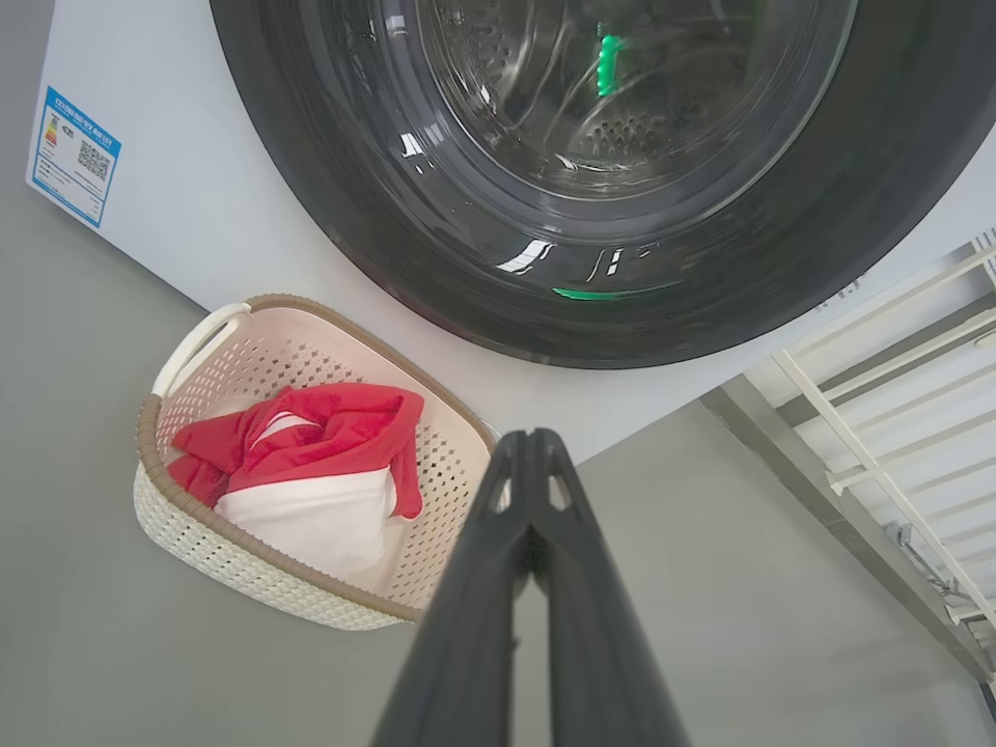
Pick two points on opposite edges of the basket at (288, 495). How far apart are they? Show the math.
Real size ≈ 26.2 cm
Edge pixels: (241, 591), (370, 334)
Apparent size = √((370 − 241)² + (591 − 334)²) = 288 px
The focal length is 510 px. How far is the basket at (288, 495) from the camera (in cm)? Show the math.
Depth = focal length × real size / apparent size = 510 × 26.2 / 288 = 46.4 cm
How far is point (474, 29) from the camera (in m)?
0.38
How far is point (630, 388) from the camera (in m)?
0.51
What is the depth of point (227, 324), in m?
0.41
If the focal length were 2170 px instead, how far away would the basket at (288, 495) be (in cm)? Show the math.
Depth = focal length × real size / apparent size = 2170 × 26.2 / 288 = 197.4 cm
